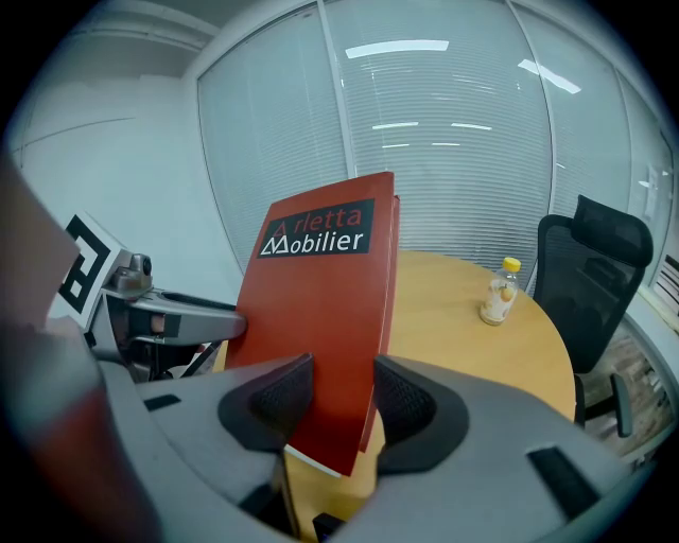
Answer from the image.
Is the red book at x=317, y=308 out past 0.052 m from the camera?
Yes.
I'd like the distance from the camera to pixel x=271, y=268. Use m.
Roughly 0.143 m from the viewpoint.
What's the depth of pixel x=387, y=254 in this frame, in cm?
About 11.4 cm from the camera.
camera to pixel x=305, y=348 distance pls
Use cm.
The camera is 11.2 cm from pixel x=305, y=348.
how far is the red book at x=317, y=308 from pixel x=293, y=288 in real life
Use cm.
Roughly 2.8 cm in a straight line.
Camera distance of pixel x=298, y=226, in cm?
Roughly 14.6 cm from the viewpoint.
